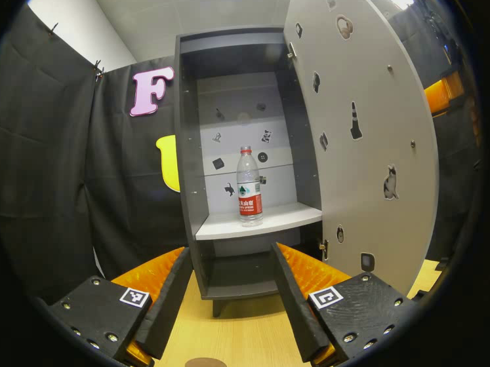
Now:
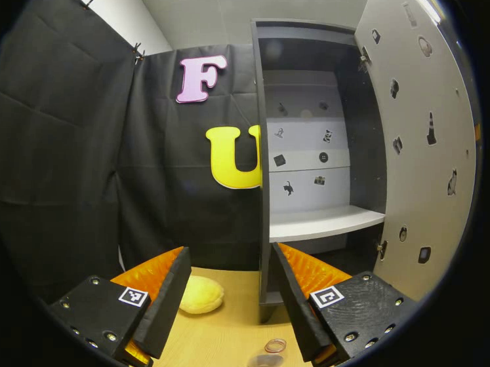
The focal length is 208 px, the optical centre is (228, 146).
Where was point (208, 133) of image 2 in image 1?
[158, 142]
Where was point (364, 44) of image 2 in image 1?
[290, 40]
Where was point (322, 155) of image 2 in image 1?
[261, 155]
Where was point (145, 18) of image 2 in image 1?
[108, 31]
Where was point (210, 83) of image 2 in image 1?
[159, 95]
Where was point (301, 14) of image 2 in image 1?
[259, 15]
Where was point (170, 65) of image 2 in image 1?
[125, 80]
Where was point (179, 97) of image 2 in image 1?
[132, 111]
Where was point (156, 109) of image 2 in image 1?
[113, 124]
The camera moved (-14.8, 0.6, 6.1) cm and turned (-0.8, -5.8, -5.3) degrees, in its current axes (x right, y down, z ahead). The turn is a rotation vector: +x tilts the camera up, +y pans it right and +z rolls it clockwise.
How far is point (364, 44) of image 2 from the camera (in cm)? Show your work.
Same point in image 1: (290, 40)
Lens distortion: too large to triangulate
Estimated depth ~ 48.7 cm
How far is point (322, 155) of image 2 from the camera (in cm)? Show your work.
Same point in image 1: (261, 155)
Lens distortion: too large to triangulate
Estimated depth ~ 74.7 cm
